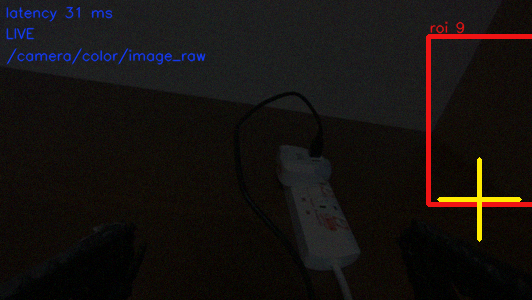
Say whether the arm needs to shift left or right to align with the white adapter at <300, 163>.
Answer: Right
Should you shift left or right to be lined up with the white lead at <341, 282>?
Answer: Right
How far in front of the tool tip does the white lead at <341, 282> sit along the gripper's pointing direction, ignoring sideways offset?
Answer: 10.2 centimeters
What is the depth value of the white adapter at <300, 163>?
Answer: 35.1 centimeters
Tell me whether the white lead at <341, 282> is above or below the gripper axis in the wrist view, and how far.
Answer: Down 14.2 centimeters
